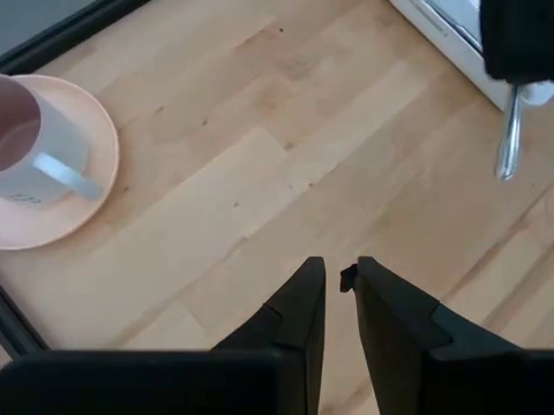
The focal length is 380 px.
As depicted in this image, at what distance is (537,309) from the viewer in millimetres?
394

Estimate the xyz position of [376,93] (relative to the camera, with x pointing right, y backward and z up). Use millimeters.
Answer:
(121, -446, 138)

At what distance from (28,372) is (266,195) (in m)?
0.378

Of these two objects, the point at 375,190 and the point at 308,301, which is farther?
the point at 375,190

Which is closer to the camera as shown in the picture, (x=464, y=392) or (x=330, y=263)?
(x=464, y=392)

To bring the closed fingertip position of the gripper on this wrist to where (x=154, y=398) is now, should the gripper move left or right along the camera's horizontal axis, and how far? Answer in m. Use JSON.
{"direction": "left", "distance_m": 0.030}

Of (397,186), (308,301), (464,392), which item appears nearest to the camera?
(464,392)

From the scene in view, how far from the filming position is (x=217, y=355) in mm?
36

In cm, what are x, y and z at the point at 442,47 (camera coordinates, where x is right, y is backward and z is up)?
(20.6, -45.1, 19.9)

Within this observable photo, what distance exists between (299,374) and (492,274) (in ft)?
1.376

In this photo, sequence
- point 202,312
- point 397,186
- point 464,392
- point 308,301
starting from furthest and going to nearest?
point 397,186 → point 202,312 → point 308,301 → point 464,392

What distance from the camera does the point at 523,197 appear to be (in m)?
0.423

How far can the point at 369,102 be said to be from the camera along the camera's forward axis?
17.46 inches

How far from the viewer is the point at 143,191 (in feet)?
1.349

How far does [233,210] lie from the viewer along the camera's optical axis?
409 millimetres

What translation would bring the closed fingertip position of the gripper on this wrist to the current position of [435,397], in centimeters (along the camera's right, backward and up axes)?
(0.6, 5.5, -0.8)

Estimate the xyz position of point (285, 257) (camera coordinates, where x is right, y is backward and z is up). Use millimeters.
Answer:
(10, -399, -54)

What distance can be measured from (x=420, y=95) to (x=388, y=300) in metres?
0.433

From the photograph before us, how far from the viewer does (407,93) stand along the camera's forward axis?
448 millimetres

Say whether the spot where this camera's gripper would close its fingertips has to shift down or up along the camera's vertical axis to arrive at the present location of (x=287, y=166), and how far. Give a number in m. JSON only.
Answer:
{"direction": "up", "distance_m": 0.066}

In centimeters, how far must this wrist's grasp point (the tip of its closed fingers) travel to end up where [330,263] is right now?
29.6

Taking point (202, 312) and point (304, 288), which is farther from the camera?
point (202, 312)

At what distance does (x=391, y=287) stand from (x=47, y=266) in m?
0.405

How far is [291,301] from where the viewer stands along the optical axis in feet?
0.247

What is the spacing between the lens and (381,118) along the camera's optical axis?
439 mm

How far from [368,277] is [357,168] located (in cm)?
34.8

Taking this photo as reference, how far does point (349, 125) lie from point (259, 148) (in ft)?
0.359
